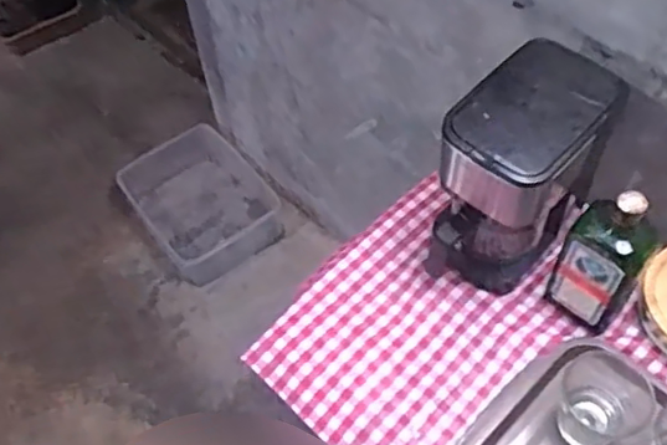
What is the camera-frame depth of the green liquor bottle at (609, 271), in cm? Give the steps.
Edges: (641, 192), (570, 314)
Real size parallel to the image plane ≈ 16.5 cm
Apparent size = sqrt((641 - 570)^2 + (314 - 192)^2) = 141 px
Focal length ≈ 740 px
Distance from the camera = focal length * real size / apparent size = 740 * 16.5 / 141 = 86.6 cm
